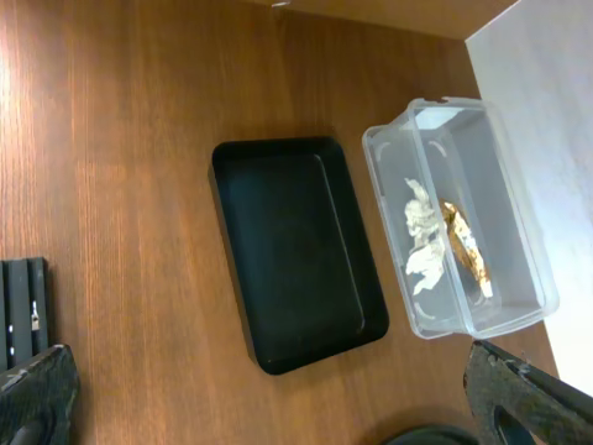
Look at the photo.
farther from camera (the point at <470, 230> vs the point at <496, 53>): point at <496, 53>
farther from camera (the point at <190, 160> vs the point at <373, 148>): point at <373, 148>
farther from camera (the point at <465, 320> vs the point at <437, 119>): point at <437, 119>
